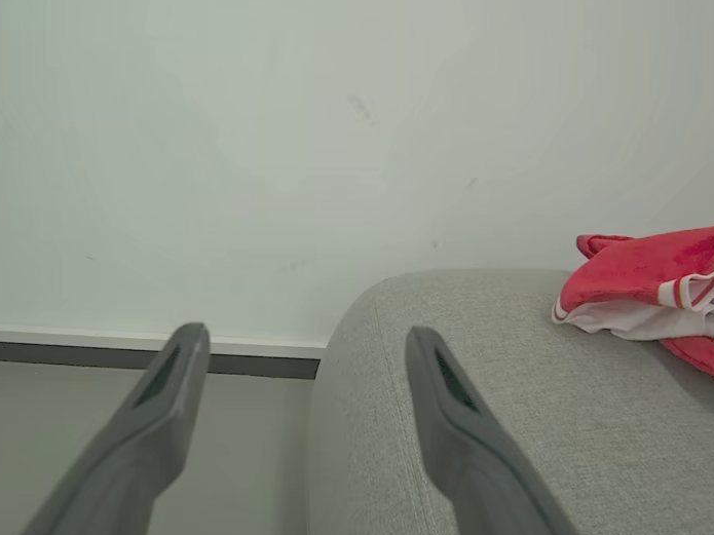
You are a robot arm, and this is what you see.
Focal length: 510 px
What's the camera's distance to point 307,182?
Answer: 66.3 cm.
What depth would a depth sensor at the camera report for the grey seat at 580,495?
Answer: 24.4 cm.
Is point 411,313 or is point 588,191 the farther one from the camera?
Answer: Point 588,191.
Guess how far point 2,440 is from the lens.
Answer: 61.6 cm.
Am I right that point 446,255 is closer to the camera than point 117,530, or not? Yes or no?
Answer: No.
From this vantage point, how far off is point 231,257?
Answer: 70.2 cm.
